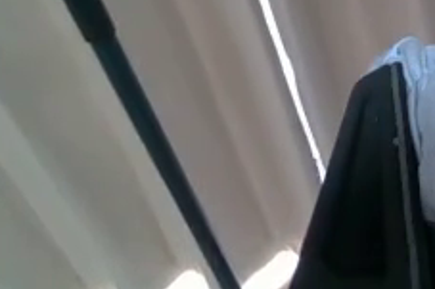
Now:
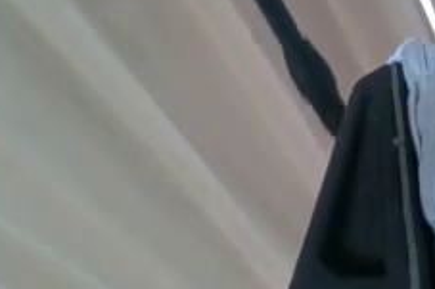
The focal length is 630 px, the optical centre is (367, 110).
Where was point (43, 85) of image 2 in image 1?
out of view
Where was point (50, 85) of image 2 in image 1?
out of view
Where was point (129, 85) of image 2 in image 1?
out of view
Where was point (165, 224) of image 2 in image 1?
out of view
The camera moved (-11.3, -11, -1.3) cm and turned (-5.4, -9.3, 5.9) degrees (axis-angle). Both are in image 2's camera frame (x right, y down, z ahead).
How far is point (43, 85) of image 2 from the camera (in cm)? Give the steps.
Same point in image 1: out of view, so can't triangulate
Estimated depth ~ 86.8 cm
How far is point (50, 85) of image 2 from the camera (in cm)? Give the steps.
Same point in image 1: out of view, so can't triangulate
Estimated depth ~ 87.0 cm
